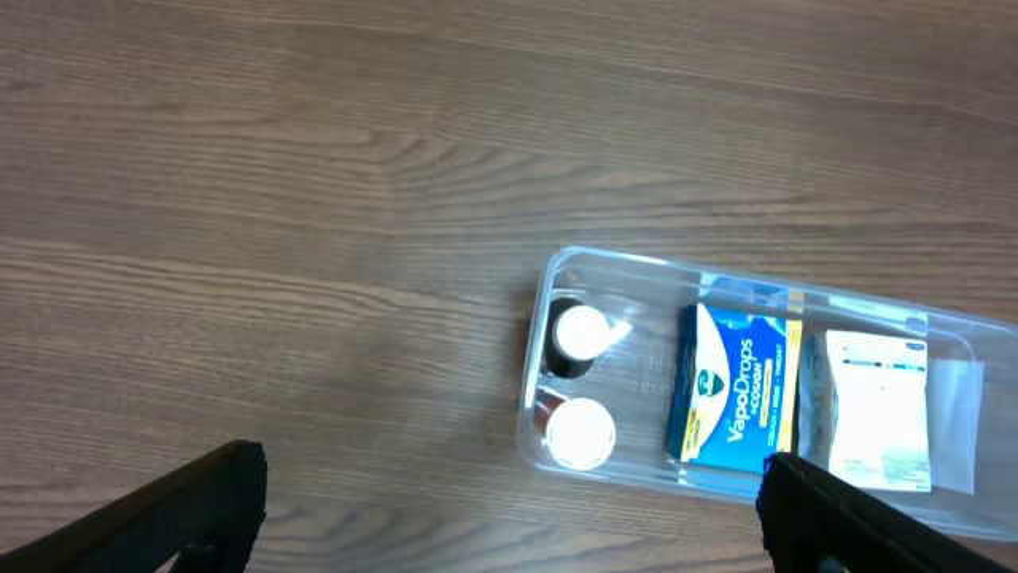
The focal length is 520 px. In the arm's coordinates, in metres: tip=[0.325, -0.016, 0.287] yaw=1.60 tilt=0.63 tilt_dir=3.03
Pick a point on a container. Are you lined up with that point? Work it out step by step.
Container: at (966, 451)
Where the gripper would land, going straight down: (466, 396)
Offset right in the picture ≈ 0.334 m
Offset up in the picture ≈ -0.033 m
Picture right, in the arm's axes = (cos(yaw), sin(yaw)) = (cos(1.60), sin(1.60)) = (-0.029, 1.000)
Picture up, in the arm's axes = (-sin(yaw), cos(yaw)) = (-1.000, -0.029)
Move = offset right × picture right + offset up × picture up = 0.334 × (-0.029, 1.000) + (-0.033) × (-1.000, -0.029) = (0.023, 0.335) m
Target = tip + move = (0.325, -0.016) + (0.023, 0.335) = (0.348, 0.319) m
Length of the move = √(0.023² + 0.335²) = 0.336 m
Lined up (within 0.02 m)? 0.336 ≥ 0.02, so no
